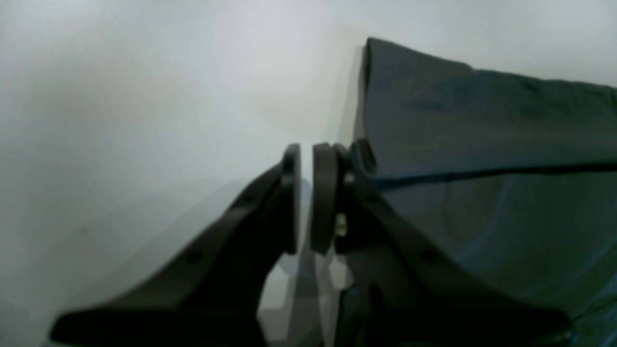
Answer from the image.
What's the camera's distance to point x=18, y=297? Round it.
About 12 cm.
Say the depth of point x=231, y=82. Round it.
About 14 cm.
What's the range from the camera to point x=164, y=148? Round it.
About 13 cm.
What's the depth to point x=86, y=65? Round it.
About 12 cm.
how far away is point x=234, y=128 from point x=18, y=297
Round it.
About 13 cm.
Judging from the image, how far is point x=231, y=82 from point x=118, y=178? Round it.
About 7 cm.
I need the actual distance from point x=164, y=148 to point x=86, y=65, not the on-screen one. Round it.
About 5 cm.
